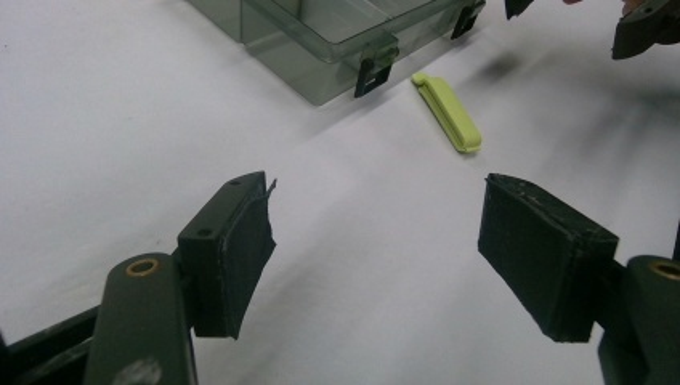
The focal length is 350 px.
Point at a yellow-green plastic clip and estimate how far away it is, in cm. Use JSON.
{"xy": [438, 93], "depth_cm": 20.9}
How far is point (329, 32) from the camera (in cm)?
21.6
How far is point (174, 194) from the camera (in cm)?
14.7
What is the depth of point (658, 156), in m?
0.250
